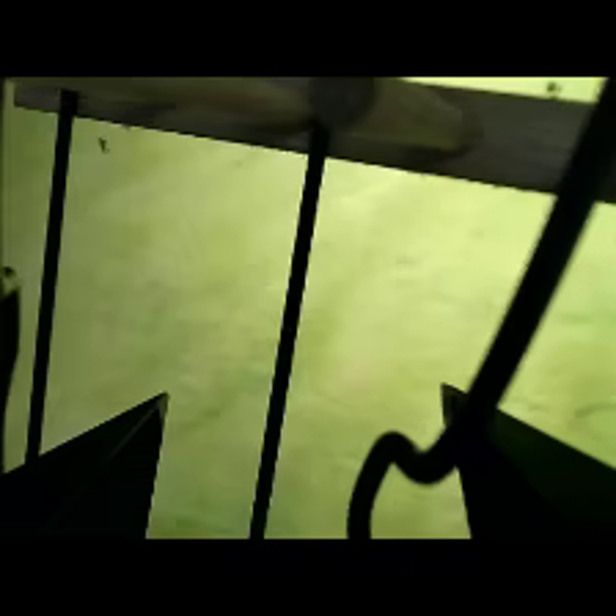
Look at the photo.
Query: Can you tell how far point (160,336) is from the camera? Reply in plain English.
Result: The camera is separated from point (160,336) by 0.218 m.
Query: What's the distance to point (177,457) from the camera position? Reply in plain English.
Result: The photo places point (177,457) at a depth of 0.222 m.
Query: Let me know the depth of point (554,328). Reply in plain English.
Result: The z-distance from the camera to point (554,328) is 0.166 m.
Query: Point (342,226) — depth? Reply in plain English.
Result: The distance from the camera to point (342,226) is 0.185 m.
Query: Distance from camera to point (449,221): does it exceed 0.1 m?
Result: yes
